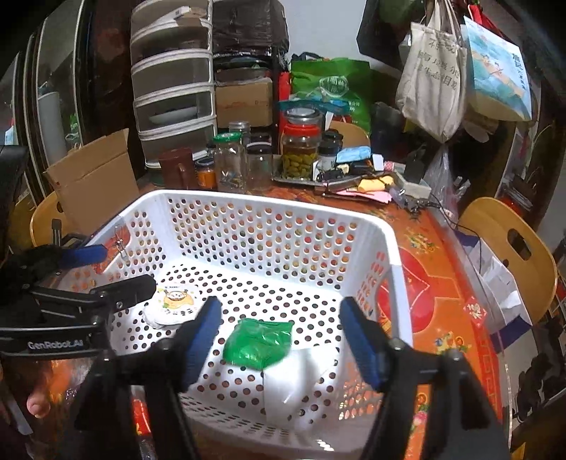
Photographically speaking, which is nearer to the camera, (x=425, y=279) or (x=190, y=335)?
(x=190, y=335)

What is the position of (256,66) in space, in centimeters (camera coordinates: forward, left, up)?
(65.9, 9.6, 71.4)

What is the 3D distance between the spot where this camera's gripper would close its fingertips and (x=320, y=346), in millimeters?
108

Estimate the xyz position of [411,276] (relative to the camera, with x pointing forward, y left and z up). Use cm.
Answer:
(30.7, -21.5, -5.4)

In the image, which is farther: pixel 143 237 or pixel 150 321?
pixel 143 237

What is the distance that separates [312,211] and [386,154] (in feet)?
2.996

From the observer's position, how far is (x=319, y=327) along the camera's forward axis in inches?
9.32

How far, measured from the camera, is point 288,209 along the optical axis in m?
0.231

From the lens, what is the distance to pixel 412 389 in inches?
1.97

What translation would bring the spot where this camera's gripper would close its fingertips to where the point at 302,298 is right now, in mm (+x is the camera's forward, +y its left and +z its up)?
(140, -28, -34)

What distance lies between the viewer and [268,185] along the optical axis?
50.4cm

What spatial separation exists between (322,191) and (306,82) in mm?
684

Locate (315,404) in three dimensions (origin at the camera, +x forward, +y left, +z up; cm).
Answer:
(16.9, -3.5, -15.9)

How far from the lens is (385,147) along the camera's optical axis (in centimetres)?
88.2

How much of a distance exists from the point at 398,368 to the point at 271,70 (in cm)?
102.7

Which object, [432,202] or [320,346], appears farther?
[432,202]

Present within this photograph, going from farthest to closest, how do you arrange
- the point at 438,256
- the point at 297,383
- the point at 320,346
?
1. the point at 438,256
2. the point at 320,346
3. the point at 297,383

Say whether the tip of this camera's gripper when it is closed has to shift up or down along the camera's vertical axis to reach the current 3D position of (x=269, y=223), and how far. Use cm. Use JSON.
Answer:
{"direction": "up", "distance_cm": 5.9}

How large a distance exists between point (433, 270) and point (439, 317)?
100mm

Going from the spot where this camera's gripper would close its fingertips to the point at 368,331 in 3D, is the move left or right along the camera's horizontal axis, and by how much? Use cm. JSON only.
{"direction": "right", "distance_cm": 3.8}

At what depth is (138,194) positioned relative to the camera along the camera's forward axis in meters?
0.498

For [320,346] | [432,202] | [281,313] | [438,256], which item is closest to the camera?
[320,346]

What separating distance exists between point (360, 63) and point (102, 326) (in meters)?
1.114

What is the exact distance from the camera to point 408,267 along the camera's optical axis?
32.3 cm

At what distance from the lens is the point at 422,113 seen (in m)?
0.495

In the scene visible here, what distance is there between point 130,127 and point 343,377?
1.319m

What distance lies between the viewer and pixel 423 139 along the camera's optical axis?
0.676m
